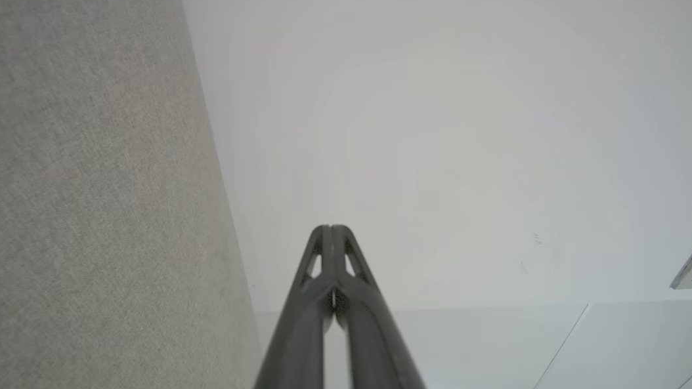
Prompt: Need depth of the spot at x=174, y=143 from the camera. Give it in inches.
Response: 11.0 in

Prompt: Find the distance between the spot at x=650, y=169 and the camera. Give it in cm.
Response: 55.2 cm

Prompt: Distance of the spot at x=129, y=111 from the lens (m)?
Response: 0.217 m

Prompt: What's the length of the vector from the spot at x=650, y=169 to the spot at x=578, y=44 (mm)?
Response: 275 mm

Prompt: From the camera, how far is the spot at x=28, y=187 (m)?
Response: 0.144 m

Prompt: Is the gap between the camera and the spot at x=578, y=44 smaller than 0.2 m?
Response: no

